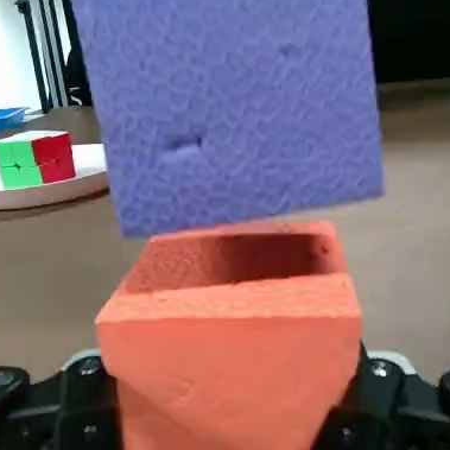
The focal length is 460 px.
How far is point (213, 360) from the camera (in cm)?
9.8
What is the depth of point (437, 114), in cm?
72.5
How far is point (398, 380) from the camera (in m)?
0.100
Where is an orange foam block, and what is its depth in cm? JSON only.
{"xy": [230, 327], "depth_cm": 9.6}
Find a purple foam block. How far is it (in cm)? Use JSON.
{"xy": [226, 35], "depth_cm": 8.7}
